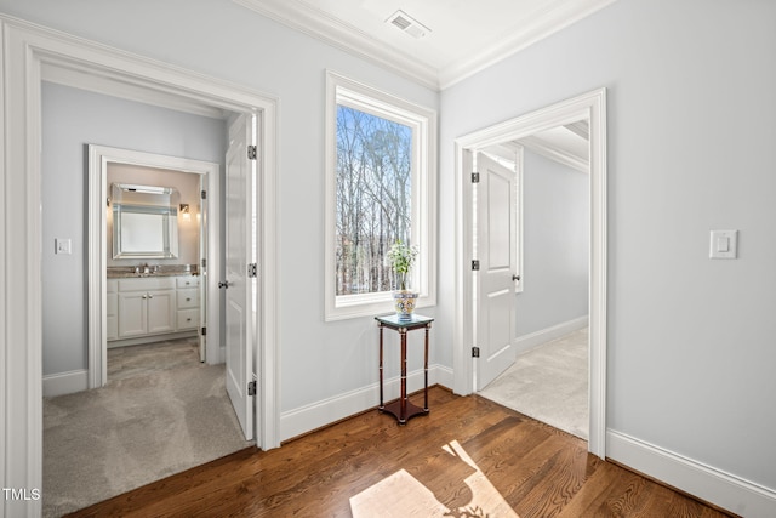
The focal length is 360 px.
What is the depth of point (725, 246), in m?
1.643
